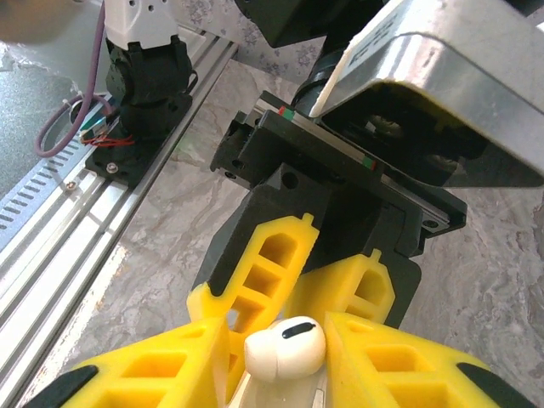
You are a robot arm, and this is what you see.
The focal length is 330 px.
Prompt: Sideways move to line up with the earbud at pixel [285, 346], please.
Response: 0.2 cm to the right

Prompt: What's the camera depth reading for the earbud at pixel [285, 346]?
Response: 8.8 cm

